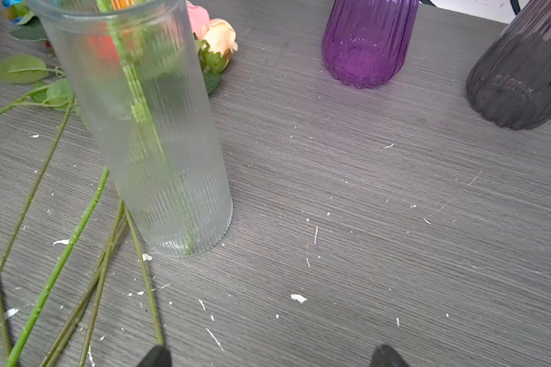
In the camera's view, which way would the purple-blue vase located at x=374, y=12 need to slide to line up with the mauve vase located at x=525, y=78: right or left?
right
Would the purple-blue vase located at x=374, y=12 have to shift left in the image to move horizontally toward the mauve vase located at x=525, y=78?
no
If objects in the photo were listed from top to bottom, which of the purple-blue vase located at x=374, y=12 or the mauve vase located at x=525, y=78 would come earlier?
the purple-blue vase
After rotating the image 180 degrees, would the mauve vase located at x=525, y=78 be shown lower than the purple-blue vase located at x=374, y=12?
no
